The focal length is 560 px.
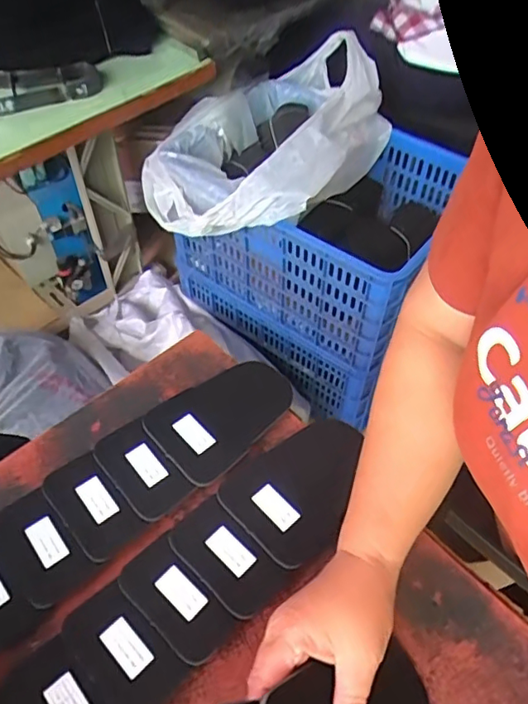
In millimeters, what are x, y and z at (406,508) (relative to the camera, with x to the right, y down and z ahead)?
(104, 114, 408)

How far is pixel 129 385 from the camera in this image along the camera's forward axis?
22.08 inches

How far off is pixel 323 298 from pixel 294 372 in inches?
12.02

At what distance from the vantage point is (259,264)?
3.872 feet

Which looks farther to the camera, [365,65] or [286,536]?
[365,65]

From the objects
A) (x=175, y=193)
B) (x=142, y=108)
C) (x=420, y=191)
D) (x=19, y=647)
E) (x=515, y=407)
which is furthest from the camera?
(x=420, y=191)

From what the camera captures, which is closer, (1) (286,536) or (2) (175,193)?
(1) (286,536)

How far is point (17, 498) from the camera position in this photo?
494mm

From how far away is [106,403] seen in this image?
21.31 inches

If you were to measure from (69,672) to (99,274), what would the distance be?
1267 mm

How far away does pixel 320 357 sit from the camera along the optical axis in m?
1.255

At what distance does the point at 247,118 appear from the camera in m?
1.259

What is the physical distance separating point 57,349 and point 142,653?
926 mm

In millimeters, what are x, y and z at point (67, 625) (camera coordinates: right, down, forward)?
(-147, 204, 419)

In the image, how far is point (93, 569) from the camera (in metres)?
0.447

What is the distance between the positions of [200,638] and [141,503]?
118mm

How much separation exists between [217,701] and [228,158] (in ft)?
3.533

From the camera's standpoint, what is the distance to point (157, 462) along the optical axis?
49.8 centimetres

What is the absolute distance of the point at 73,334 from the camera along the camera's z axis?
4.651ft

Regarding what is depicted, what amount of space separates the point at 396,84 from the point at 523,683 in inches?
44.32

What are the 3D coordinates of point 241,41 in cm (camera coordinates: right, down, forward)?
(-4.4, -59.9, 108.3)

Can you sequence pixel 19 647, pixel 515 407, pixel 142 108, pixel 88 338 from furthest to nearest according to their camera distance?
1. pixel 88 338
2. pixel 142 108
3. pixel 19 647
4. pixel 515 407
